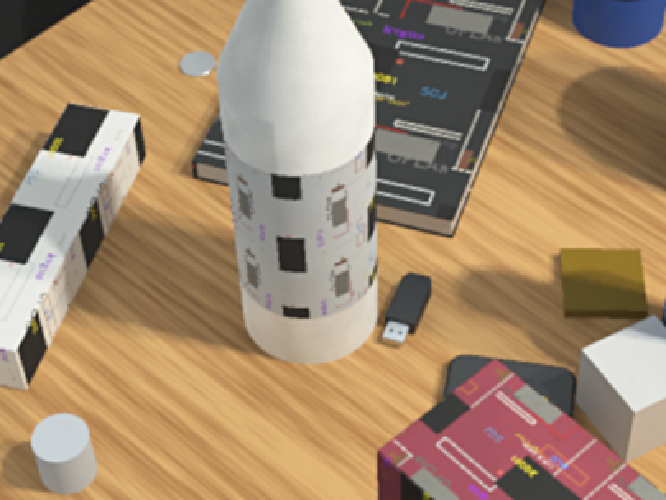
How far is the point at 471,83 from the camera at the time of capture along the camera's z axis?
3.255 feet

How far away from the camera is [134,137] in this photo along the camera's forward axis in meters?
0.95

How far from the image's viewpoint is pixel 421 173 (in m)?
0.94

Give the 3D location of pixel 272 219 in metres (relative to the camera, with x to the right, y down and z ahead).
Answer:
(-0.030, -0.015, 0.785)

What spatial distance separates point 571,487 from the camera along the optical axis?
0.57 m

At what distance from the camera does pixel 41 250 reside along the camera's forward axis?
2.896 ft

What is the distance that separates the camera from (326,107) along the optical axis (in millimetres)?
730

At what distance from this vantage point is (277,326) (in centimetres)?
85.1

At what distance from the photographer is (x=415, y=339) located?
2.885ft

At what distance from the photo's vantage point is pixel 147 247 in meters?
0.93
